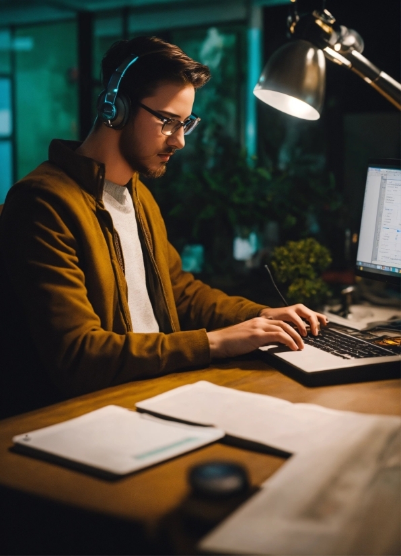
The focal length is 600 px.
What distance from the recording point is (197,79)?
1603 millimetres

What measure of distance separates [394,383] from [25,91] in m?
5.02

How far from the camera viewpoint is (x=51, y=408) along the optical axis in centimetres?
101

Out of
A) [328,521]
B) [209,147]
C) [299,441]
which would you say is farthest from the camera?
[209,147]

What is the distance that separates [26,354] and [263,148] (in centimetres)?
169

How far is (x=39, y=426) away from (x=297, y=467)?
432 mm

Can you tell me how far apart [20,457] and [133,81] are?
41.1 inches

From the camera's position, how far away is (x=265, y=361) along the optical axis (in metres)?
1.32

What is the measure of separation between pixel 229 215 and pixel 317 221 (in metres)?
0.36

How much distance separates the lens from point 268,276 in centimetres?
211

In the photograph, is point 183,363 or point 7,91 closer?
point 183,363

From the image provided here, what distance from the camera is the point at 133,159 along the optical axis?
1.61 meters

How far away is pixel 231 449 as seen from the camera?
83cm

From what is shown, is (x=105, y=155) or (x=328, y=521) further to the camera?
(x=105, y=155)

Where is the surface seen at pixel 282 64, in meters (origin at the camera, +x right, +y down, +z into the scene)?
(0.20, -0.53, 1.50)

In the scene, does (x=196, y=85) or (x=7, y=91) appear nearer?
(x=196, y=85)

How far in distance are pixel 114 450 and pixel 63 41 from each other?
5.04m

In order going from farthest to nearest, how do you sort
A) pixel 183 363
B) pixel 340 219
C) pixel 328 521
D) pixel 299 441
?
1. pixel 340 219
2. pixel 183 363
3. pixel 299 441
4. pixel 328 521

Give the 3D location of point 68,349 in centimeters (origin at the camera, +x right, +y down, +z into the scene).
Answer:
(-26, 14, 119)

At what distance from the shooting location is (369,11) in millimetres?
3271

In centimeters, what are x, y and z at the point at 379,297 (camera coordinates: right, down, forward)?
(66, 7, 223)

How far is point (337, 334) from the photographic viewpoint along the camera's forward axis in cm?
143

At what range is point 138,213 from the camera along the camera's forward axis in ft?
5.58
